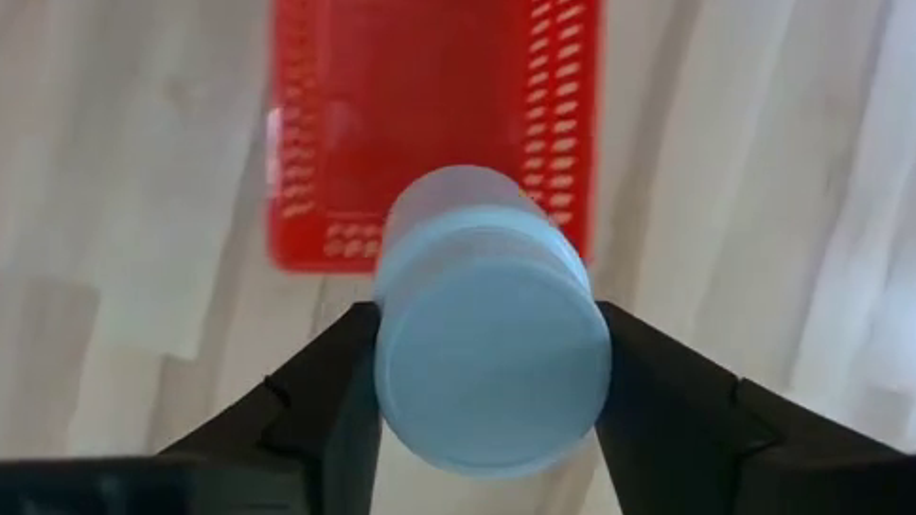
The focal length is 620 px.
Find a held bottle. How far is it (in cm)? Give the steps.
Position in the image: (489, 320)
Edge pixels: (381, 320), (604, 320)
Span in the image = 604 - 381 = 223 px
Real span ≈ 3.2 cm
Depth = focal length * real span / span in the image = 620 * 3.2 / 223 = 8.9 cm
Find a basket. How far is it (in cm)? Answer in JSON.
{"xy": [434, 84], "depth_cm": 26.4}
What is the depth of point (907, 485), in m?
0.041
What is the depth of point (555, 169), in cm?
23.9
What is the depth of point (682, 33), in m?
0.279
